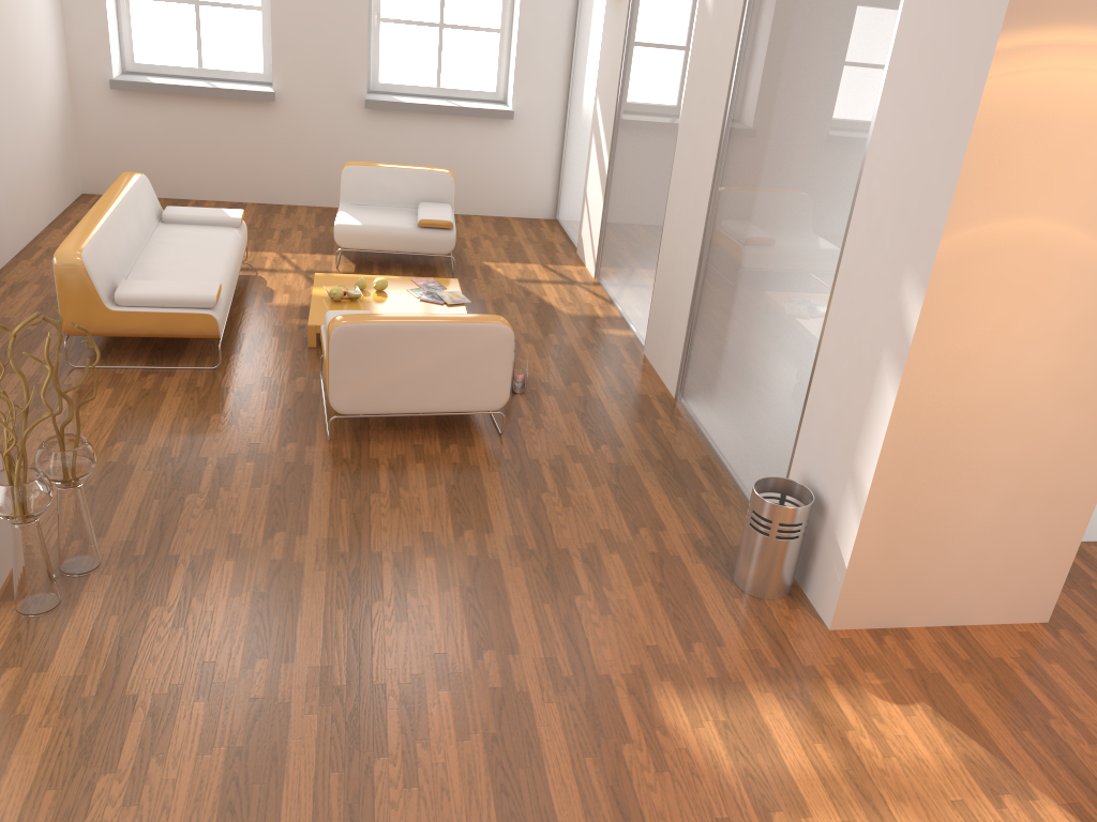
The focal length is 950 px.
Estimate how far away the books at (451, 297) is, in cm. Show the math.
Opposite edges: (436, 293), (469, 303)
True size ≈ 23.5 cm
Apparent size = sqrt((469 - 436)^2 + (303 - 293)^2) = 34 px
Distance = focal length * true size / apparent size = 950 * 23.5 / 34 = 656.6 cm
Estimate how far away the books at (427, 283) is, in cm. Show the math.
Opposite edges: (415, 284), (446, 286)
True size ≈ 21.8 cm
Apparent size = sqrt((446 - 415)^2 + (286 - 284)^2) = 31 px
Distance = focal length * true size / apparent size = 950 * 21.8 / 31 = 668.1 cm
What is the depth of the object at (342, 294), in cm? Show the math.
Opposite edges: (327, 294), (361, 291)
True size ≈ 22.8 cm
Apparent size = sqrt((361 - 327)^2 + (294 - 291)^2) = 34 px
Distance = focal length * true size / apparent size = 950 * 22.8 / 34 = 637.1 cm
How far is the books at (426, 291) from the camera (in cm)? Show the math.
Opposite edges: (409, 292), (443, 288)
True size ≈ 23.8 cm
Apparent size = sqrt((443 - 409)^2 + (292 - 288)^2) = 34 px
Distance = focal length * true size / apparent size = 950 * 23.8 / 34 = 665.0 cm
